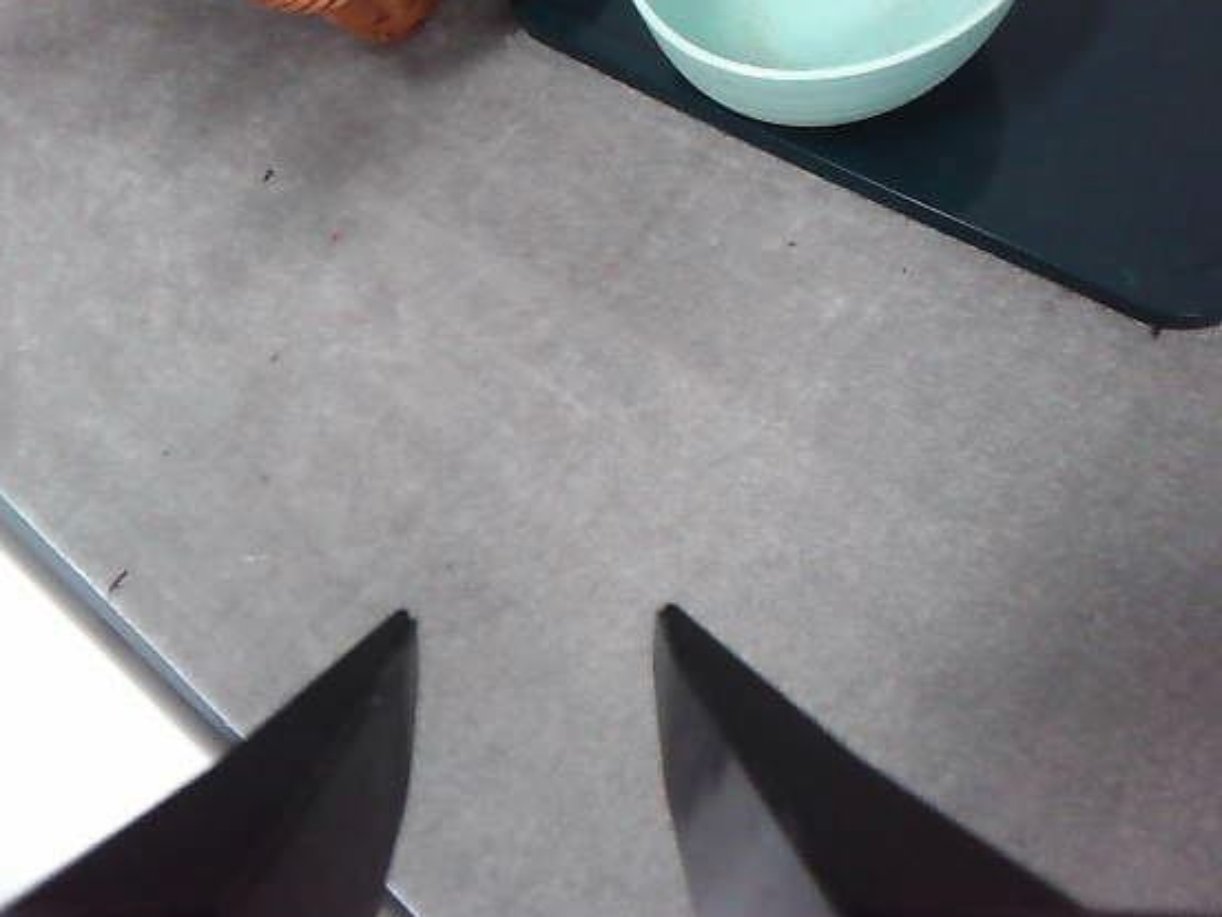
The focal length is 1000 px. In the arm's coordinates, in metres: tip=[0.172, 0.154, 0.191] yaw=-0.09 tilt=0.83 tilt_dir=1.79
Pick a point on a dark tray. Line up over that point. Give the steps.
Dark tray: at (1061, 156)
Spot straight below the gripper: (722, 753)
Offset right in the image ≈ 0.112 m
Offset up in the image ≈ 0.166 m
Image right, in the arm's axes = (cos(yaw), sin(yaw)) = (cos(-0.09), sin(-0.09)) = (0.996, -0.090)
Image up, in the arm's axes = (-sin(yaw), cos(yaw)) = (0.090, 0.996)
Move = offset right × image right + offset up × image up = 0.112 × (0.996, -0.090) + 0.166 × (0.090, 0.996) = (0.126, 0.155) m
New position = tip + move = (0.172, 0.154) + (0.126, 0.155) = (0.298, 0.309) m
Distance to move = √(0.126² + 0.155²) = 0.200 m
Lined up already (within 0.02 m)? 0.200 ≥ 0.02, so no
